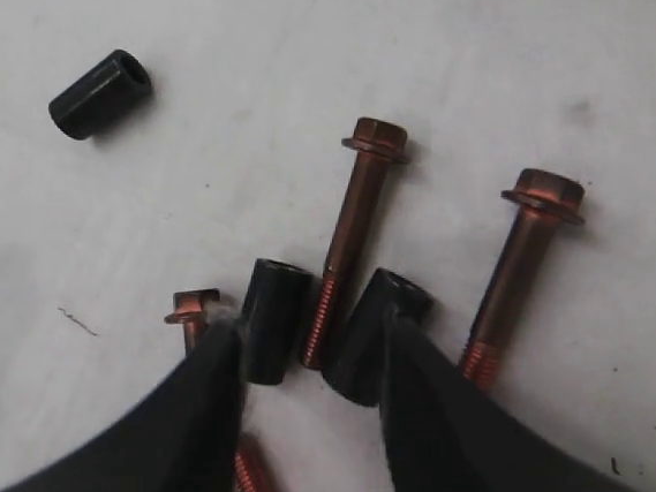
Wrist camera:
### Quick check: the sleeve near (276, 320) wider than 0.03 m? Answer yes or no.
No.

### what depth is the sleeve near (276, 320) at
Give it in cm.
16.2 cm.

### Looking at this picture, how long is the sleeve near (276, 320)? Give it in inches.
1.4 in.

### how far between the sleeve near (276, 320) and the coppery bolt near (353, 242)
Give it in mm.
32 mm.

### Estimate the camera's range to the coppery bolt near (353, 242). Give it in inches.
6.4 in.

